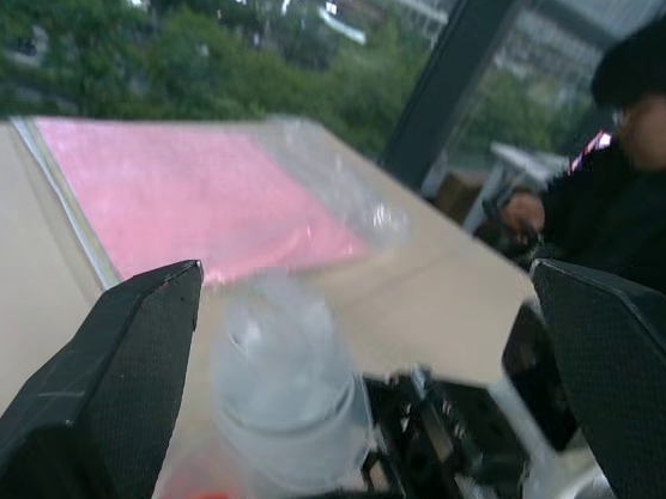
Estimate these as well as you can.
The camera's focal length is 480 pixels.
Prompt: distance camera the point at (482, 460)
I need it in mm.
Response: Roughly 153 millimeters.

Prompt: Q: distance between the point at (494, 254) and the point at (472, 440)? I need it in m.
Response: Close to 0.686 meters.

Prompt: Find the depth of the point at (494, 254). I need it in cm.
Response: 80.3 centimeters, roughly.

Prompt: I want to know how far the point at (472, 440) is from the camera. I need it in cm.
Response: Approximately 15.8 centimeters.

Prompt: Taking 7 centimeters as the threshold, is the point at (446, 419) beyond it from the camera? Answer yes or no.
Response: Yes.

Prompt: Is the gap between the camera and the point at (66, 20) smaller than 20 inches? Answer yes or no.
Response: No.

